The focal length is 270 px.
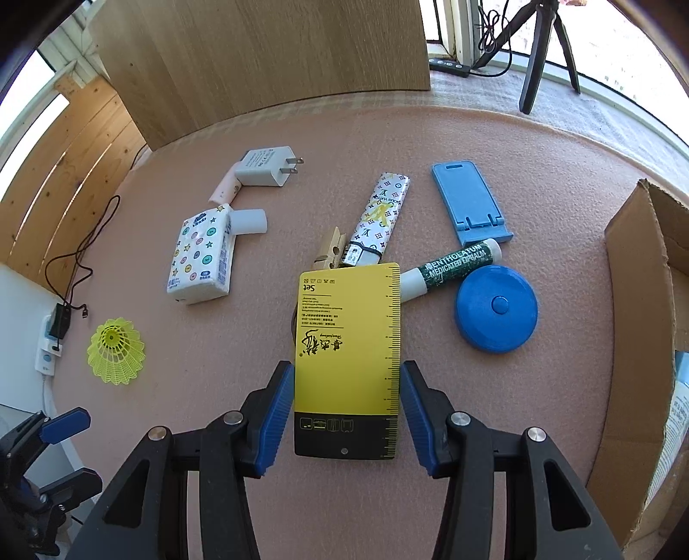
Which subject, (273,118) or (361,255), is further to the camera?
(273,118)

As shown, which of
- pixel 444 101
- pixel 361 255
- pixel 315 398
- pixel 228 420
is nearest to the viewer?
pixel 228 420

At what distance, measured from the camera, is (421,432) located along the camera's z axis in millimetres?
77

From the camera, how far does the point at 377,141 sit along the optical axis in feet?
0.68

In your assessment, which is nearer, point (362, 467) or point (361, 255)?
point (362, 467)

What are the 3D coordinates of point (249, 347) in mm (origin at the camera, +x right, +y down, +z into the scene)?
(-65, 33, 169)

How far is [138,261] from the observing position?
249 mm

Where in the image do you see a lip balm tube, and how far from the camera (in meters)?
[452, 269], 0.138 meters

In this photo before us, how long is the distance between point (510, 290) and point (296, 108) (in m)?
0.32

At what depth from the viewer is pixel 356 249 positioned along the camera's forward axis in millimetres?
161

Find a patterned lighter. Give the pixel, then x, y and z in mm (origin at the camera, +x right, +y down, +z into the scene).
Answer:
(381, 216), at (23, -54, 165)

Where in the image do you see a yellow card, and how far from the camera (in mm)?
[347,336], 122 mm

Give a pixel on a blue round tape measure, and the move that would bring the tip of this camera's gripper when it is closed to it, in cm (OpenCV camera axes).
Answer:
[498,308], offset (7.9, -3.2, -0.5)

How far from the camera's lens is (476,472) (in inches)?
2.02

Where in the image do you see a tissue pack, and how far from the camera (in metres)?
(203,259), 0.171 metres

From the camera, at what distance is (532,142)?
0.17 m

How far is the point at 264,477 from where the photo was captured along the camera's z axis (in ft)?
0.44

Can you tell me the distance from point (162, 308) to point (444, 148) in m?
0.29

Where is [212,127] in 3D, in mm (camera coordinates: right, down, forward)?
(-215, -278, 326)

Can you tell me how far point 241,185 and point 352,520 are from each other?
11.12 inches

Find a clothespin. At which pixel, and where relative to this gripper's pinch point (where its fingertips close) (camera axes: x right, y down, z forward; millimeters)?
(330, 252), offset (-11, -65, 31)

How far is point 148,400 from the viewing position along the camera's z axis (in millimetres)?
178

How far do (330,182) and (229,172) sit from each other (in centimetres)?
10.3
